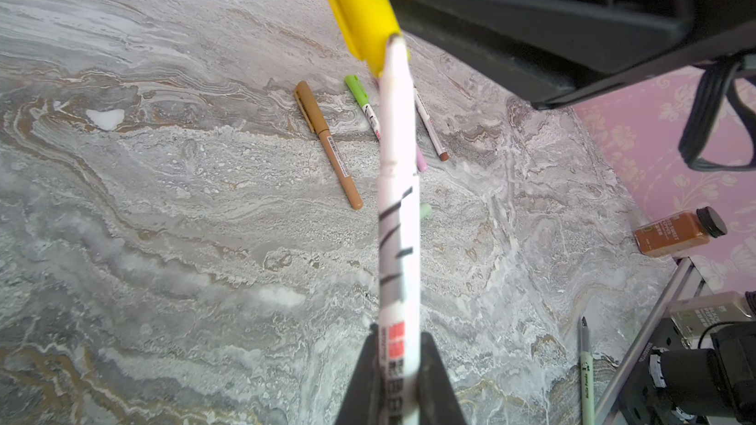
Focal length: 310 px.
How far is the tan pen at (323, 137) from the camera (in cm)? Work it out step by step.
Actual span ≈ 13.5 cm
Endpoints: (298, 84), (358, 209)
Apparent span = √((358 - 298)² + (209 - 84)²) = 139 px
Distance from the camera = focal length · actual span / apparent span = 310 · 13.5 / 139 = 30.1 cm
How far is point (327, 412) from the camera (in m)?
0.213
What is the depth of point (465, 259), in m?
0.333
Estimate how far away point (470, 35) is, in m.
0.090
